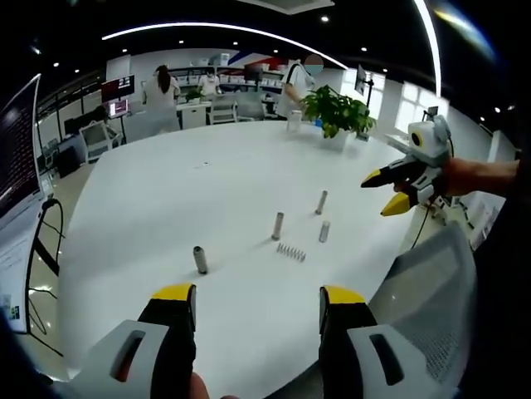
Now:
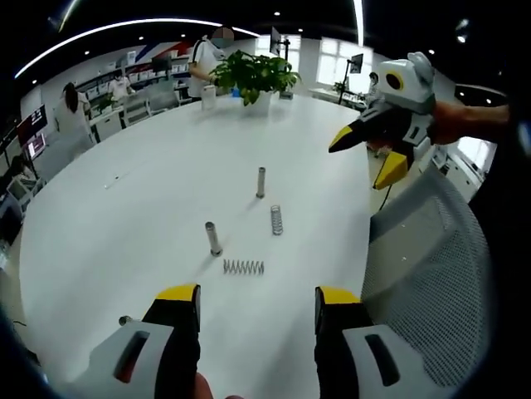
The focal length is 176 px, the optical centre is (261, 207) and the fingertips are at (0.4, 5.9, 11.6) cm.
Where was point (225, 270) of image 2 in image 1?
[278, 250]
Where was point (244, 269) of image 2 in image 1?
[291, 254]
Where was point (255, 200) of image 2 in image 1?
[313, 214]
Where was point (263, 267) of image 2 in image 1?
[305, 257]
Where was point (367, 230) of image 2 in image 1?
[389, 262]
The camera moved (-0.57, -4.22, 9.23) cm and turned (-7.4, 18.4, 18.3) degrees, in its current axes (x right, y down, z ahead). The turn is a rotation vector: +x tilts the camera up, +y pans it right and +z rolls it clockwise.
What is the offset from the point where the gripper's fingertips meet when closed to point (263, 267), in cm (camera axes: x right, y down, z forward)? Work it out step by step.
Match in image 1: (305, 257)
Lens distortion: small
Corrected for the turn = (305, 257) rotated by (7.4, -18.4, -18.3) degrees = (257, 225)
Disparity in y = 225 − 267 = -42 px
Pixels from centre = 225 − 207 = 18 px
Depth = (focal length × move down − pixels from centre × move ahead) / disparity = (176 × (-4.22) − 18 × 9.23) / (-42) = (-742.72 − 166.14) / (-42) = -908.86 / (-42) = 21.6 cm
Right of the camera ≈ 0.3 cm
Down from the camera ≈ 7.6 cm
From the fingertips = (right, down, depth) − fingertips = (0.3, 7.6, 21.6) − (0.4, 5.9, 11.6) = (-0.1, 1.7, 10.0) cm
Would the fingertips close on that exact spot? no
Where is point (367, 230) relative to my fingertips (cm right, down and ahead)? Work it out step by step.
Match in image 1: (389, 262)
Lens distortion: too large to triangulate
Depth ≈ 27.5 cm
Right of the camera ≈ 19.1 cm
Down from the camera ≈ 4.2 cm
From the fingertips = (right, down, depth) − fingertips = (19.1, 4.2, 27.5) − (0.4, 5.9, 11.6) = (18.7, -1.7, 15.9) cm
Would the fingertips close on that exact spot? no
